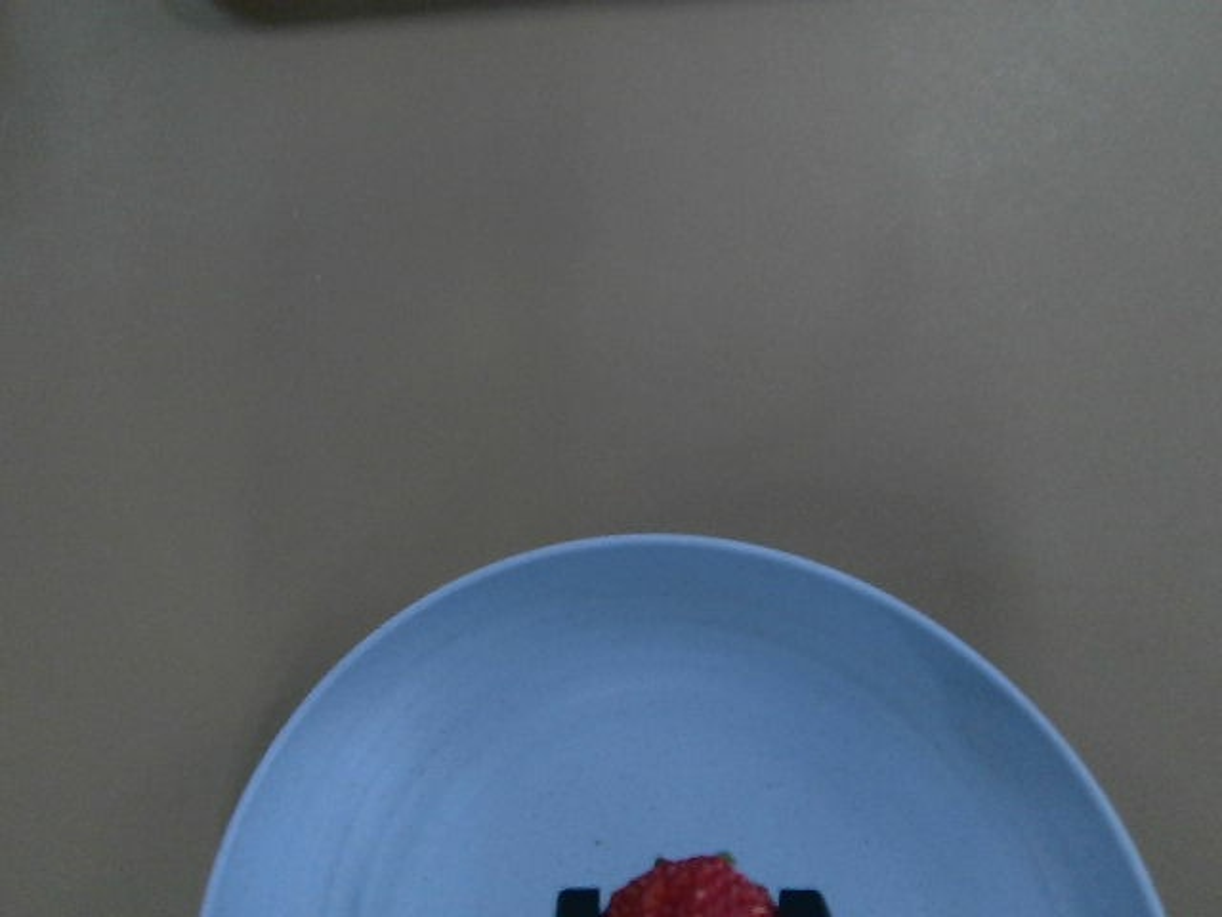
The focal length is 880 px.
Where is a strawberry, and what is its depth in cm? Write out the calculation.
Pixel: (701, 887)
Edges: (623, 886), (762, 886)
Size in pixels = 762 - 623 = 139 px
True size ≈ 2.3 cm
Depth = focal length × true size / size in pixels = 880 × 2.3 / 139 = 14.6 cm
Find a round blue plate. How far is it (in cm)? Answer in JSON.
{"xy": [596, 707], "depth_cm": 23.3}
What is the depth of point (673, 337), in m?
0.253
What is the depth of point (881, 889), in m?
0.216
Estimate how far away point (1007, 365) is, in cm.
23.8
